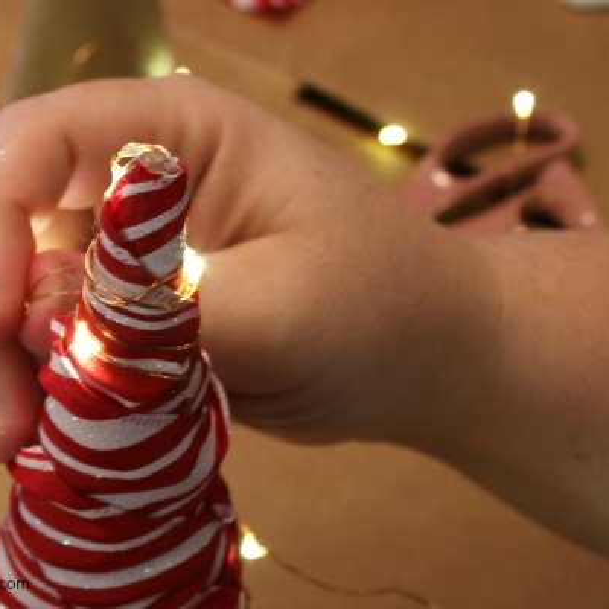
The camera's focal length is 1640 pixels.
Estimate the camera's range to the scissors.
about 66.6 cm
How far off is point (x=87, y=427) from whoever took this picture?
about 37.7 cm
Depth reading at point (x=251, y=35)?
about 74.4 cm
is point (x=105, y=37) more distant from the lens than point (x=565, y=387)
yep
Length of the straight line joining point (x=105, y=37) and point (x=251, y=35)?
about 15.6 cm
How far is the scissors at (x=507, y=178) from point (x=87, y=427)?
about 33.5 cm
